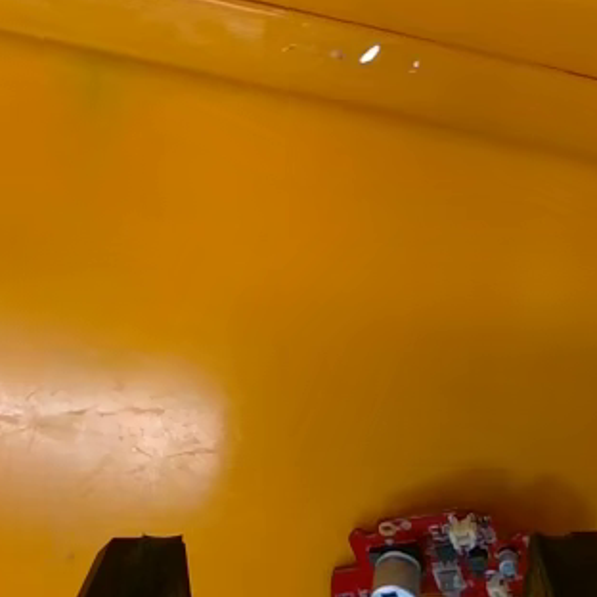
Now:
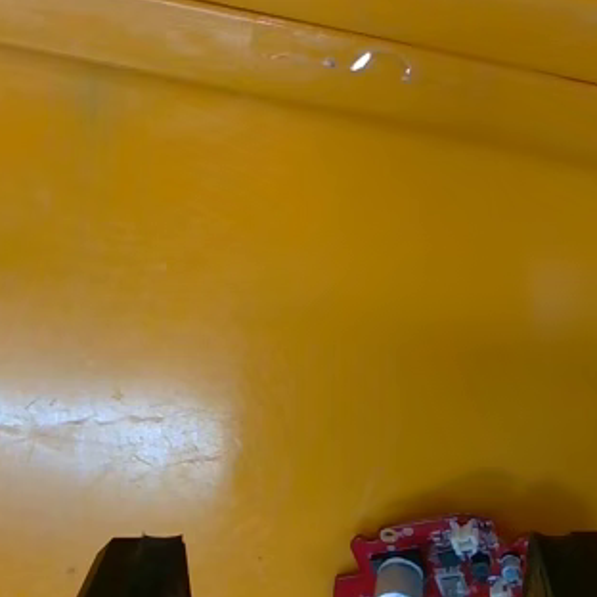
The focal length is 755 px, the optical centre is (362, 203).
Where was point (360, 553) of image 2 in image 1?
[358, 547]
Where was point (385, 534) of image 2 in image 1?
[383, 528]
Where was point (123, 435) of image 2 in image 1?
[124, 426]
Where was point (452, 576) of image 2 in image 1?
[449, 570]
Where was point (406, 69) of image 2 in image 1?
[414, 63]
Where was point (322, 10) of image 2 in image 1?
[331, 2]
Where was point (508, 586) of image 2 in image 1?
[505, 580]
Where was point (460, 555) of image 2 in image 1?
[457, 550]
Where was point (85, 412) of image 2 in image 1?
[86, 402]
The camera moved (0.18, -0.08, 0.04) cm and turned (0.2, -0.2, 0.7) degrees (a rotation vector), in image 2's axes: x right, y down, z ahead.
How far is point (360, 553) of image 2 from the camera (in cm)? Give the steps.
Same point in image 1: (358, 547)
Lens distortion: small
Without the rotation = (358, 547) rotated by (-0.2, 0.2, -0.7) degrees = (365, 550)
Shift in x = 365 - 360 = 5 px, too small to triangulate
Estimated depth ≈ 25.7 cm
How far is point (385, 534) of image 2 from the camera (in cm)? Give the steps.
Same point in image 1: (383, 528)
Lens distortion: small
Without the rotation = (383, 528) rotated by (-0.2, 0.2, -0.7) degrees = (390, 531)
Shift in x = 390 - 385 = 5 px, too small to triangulate
Estimated depth ≈ 25.5 cm
